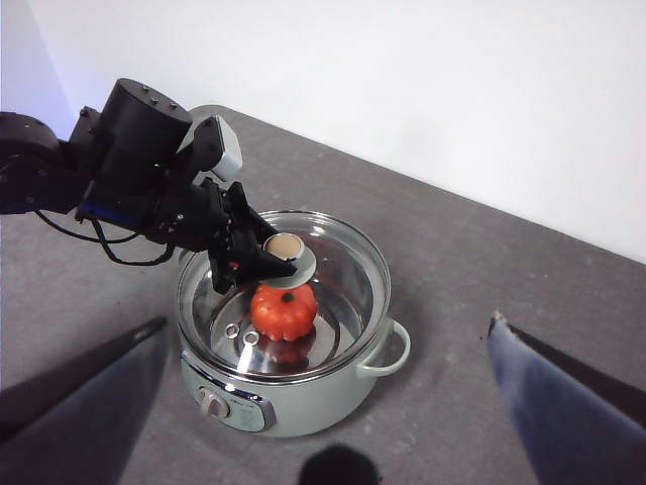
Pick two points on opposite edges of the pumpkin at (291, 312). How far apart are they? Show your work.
Physical size: about 7.8 cm
Opposite edges: (250, 313), (315, 312)
Size in the image = sqrt((315 - 250)^2 + (313 - 312)^2) = 65 px
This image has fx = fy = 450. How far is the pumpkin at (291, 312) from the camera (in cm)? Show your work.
Depth = focal length * physical size / size in the image = 450 * 7.8 / 65 = 54.0 cm
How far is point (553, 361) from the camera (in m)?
0.103
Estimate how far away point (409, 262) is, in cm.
73.8
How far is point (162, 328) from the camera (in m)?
0.120
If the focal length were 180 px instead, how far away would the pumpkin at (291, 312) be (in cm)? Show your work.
Depth = focal length * physical size / size in the image = 180 * 7.8 / 65 = 21.6 cm
